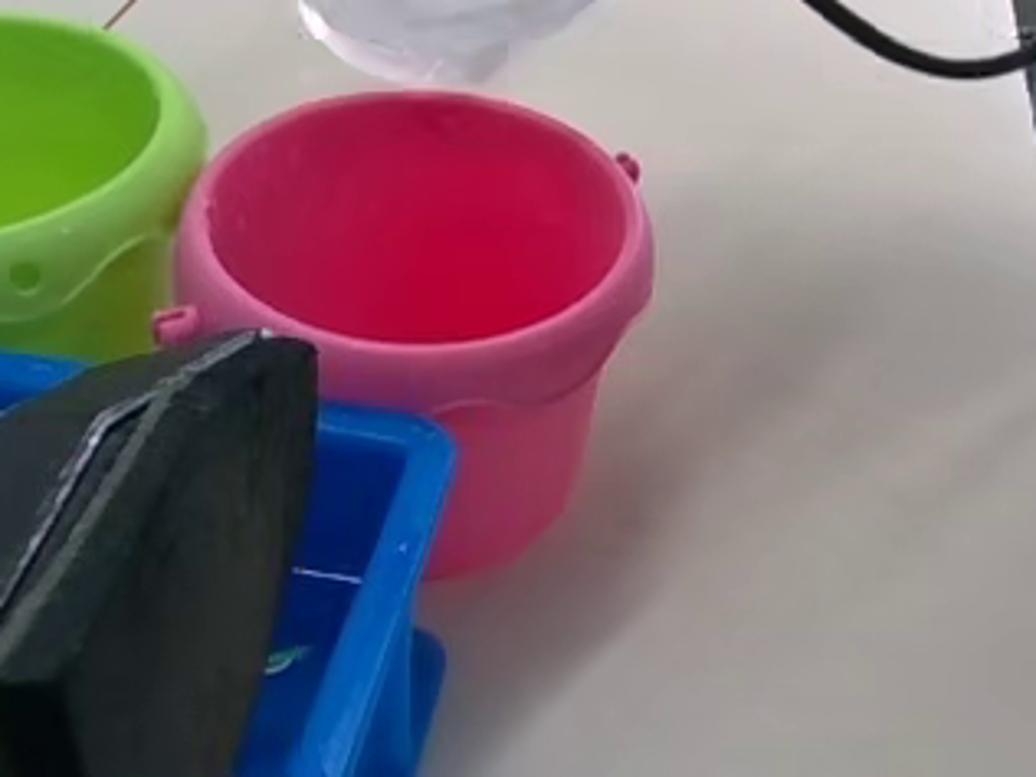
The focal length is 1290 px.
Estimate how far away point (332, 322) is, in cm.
32.0
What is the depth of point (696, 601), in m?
0.31
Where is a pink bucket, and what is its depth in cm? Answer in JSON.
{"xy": [306, 211], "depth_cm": 31.0}
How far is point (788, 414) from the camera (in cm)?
36.9
